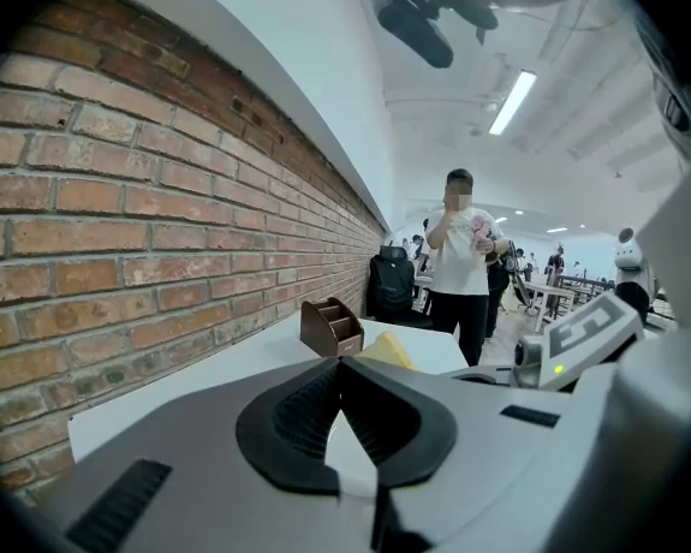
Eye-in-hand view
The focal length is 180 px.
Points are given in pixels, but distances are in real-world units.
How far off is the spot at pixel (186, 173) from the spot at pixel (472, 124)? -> Approximately 132.0 inches.
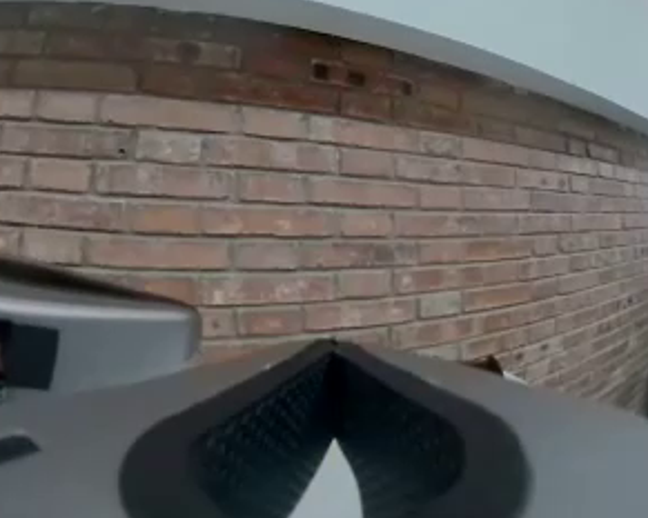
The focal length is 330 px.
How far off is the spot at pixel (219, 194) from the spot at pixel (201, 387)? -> Approximately 19.4 inches.
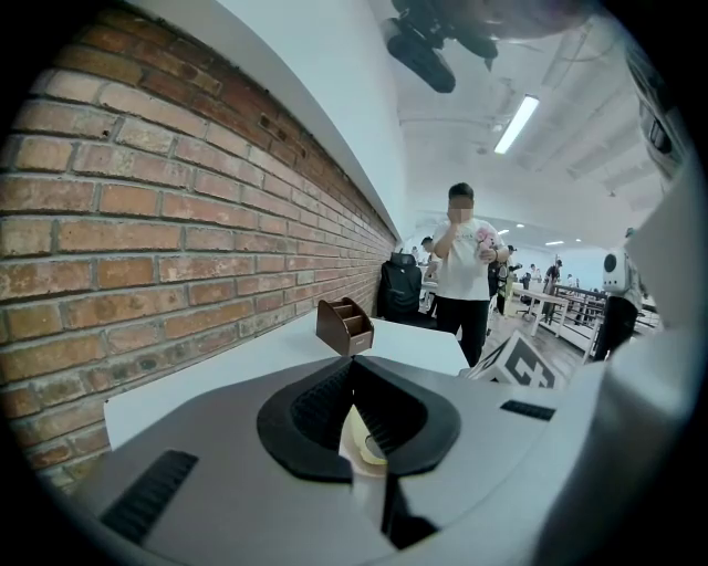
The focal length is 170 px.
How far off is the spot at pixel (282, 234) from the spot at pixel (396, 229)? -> Approximately 71.1 inches.
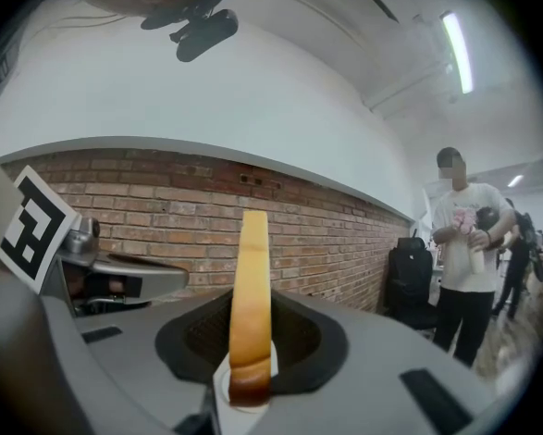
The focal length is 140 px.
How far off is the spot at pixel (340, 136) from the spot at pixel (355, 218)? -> Approximately 25.0 inches.
